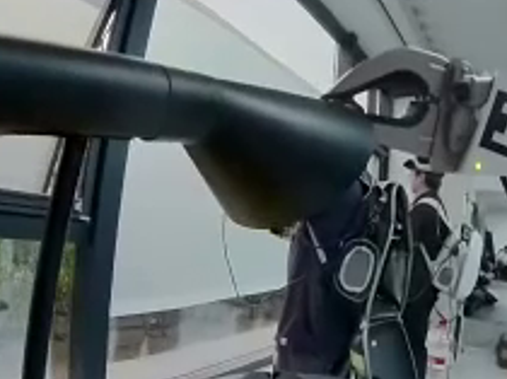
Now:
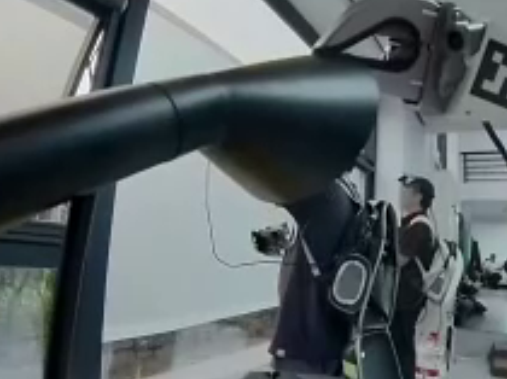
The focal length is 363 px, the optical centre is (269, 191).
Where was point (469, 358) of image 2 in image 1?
[478, 348]
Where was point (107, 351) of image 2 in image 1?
[114, 330]
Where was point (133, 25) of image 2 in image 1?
[146, 3]
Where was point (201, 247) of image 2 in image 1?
[211, 227]
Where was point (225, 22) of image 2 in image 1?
[239, 2]
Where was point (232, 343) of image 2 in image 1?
[240, 324]
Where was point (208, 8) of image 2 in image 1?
out of view
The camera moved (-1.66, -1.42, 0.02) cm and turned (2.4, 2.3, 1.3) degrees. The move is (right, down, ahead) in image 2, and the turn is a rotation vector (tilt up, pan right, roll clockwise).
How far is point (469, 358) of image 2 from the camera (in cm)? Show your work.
Same point in image 1: (478, 348)
Lens distortion: too large to triangulate
Depth by eye ≈ 363.1 cm
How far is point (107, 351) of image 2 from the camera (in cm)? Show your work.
Same point in image 1: (114, 330)
Lens distortion: too large to triangulate
Depth by eye ≈ 118.1 cm
